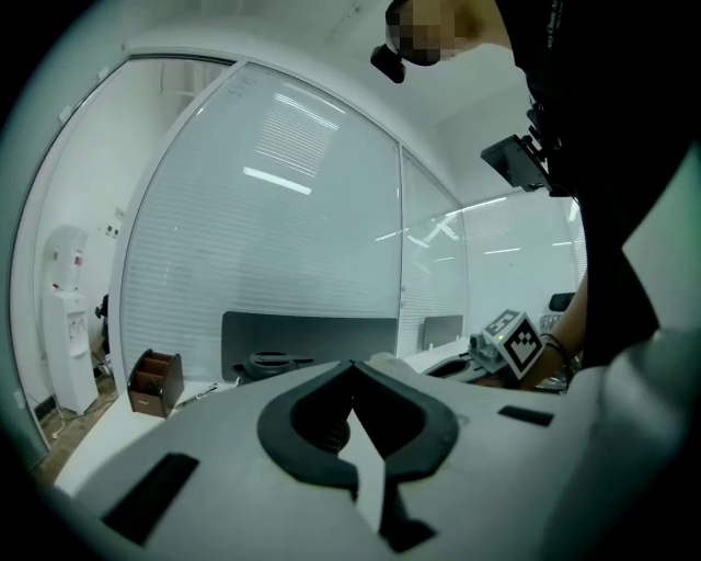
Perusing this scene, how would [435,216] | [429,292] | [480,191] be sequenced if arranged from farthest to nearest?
[480,191] → [435,216] → [429,292]

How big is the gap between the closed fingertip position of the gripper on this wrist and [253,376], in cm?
20.0

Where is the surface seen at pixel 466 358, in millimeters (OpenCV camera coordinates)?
(184, 128, 220)

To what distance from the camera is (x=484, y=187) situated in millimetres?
1431

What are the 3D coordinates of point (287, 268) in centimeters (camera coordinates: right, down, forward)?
(-24.2, -4.0, 60.3)

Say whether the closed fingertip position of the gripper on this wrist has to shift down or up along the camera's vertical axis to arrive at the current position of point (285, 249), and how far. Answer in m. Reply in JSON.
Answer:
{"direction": "up", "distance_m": 0.169}

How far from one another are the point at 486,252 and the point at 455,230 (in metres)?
0.44

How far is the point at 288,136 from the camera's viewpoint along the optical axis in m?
0.62

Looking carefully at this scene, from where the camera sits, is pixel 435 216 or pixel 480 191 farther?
pixel 480 191

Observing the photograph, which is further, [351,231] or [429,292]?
[429,292]

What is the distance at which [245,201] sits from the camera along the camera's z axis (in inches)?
20.58

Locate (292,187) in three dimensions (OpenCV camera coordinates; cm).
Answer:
(-24.8, -38.9, 62.8)

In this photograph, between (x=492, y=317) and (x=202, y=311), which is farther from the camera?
(x=492, y=317)

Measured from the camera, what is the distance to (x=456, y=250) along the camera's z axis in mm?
1468

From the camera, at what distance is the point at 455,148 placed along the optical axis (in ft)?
4.70

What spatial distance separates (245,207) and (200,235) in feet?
0.61

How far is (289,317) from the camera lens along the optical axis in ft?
1.82

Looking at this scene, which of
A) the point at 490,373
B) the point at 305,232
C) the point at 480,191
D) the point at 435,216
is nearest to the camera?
the point at 490,373

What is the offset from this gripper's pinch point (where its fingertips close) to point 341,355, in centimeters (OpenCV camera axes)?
(-5.1, 26.9, 55.3)

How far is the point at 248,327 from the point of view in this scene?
0.47m

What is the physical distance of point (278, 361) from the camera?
24.2cm

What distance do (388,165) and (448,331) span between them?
133.9 cm

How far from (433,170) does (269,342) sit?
73.14 inches

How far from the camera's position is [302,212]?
0.65 metres

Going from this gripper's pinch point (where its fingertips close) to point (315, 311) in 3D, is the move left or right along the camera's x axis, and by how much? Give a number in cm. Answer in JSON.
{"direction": "left", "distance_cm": 15.2}

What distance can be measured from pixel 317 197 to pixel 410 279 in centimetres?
71.0

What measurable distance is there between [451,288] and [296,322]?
1.34m
